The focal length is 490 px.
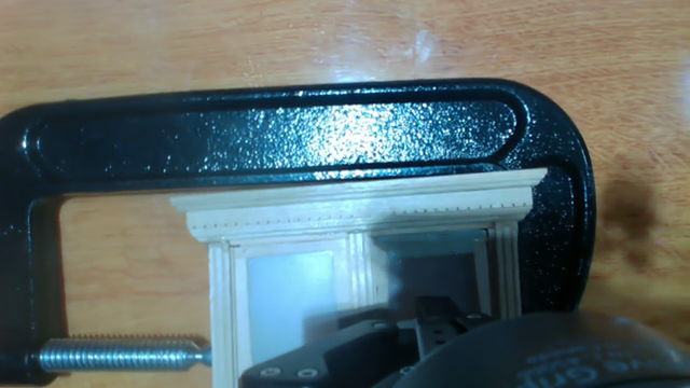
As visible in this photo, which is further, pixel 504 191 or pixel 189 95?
pixel 189 95

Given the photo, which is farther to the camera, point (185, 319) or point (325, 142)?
point (185, 319)

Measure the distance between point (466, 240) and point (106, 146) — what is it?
0.174 meters

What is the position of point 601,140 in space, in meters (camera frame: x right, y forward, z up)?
(0.121, 0.238, 0.027)

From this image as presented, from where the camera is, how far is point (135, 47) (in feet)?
0.798

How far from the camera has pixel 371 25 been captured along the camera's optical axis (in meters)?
0.238

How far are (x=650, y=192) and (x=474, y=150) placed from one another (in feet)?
0.300

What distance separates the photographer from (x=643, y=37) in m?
0.235

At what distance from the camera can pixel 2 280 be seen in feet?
0.764

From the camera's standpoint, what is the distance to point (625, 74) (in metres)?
0.236

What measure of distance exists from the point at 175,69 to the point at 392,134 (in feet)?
0.372

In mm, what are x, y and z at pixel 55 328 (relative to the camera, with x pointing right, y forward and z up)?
(-146, 241, -65)

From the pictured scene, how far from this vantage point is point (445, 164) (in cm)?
22.5

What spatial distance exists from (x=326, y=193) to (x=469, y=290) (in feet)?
0.257

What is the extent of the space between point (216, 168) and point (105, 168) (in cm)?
5.3

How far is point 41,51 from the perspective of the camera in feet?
0.803

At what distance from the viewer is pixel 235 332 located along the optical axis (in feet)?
0.725

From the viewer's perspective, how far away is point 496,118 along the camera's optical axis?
0.737ft

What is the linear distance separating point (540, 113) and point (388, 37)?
0.264ft

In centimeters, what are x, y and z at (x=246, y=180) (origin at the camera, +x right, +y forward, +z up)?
(-4.9, 22.5, 0.7)

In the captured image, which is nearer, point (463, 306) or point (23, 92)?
point (463, 306)
